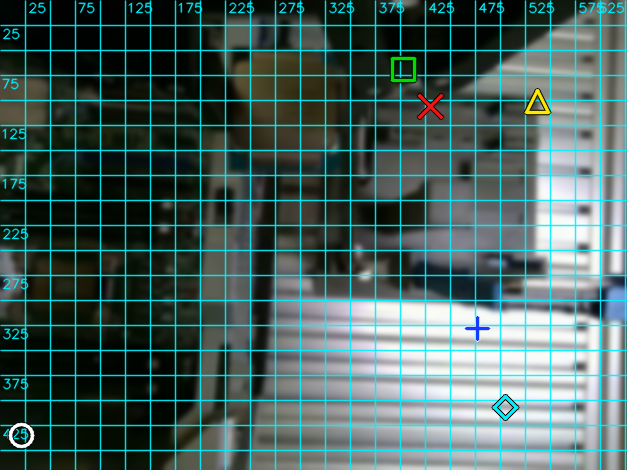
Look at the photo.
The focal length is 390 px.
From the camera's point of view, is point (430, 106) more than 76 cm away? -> No
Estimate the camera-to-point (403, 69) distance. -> About 10.0 cm.
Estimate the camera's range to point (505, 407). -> Approximately 37.5 cm.
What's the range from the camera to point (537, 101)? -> It's roughly 35.5 cm from the lens.
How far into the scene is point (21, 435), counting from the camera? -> The camera is 26.5 cm from point (21, 435).
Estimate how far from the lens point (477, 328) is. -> About 37.8 cm from the camera.
